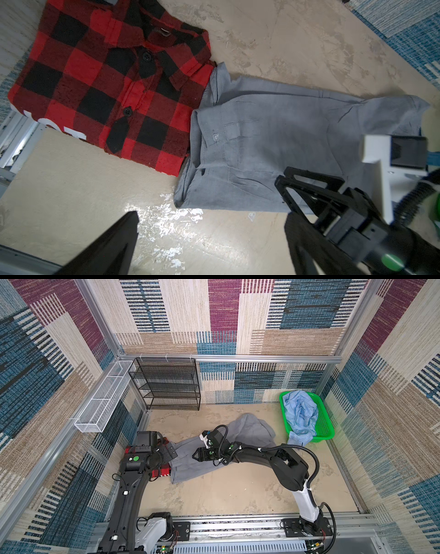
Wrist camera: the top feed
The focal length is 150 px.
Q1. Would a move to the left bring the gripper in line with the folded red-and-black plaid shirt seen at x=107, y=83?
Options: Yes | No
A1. Yes

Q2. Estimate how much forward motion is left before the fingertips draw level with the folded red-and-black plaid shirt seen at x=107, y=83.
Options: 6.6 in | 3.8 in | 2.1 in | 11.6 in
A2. 6.6 in

